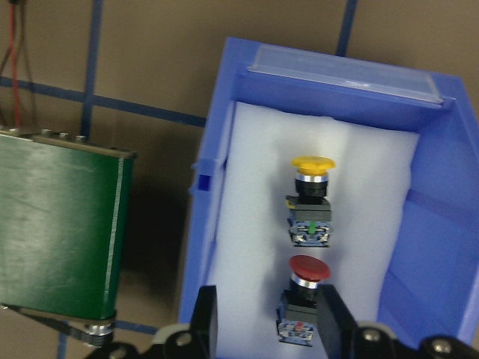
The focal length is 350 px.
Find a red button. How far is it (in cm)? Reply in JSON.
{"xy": [308, 268], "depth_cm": 31.9}
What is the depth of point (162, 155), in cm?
35.7
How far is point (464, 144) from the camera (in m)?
0.264
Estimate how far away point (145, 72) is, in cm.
34.3
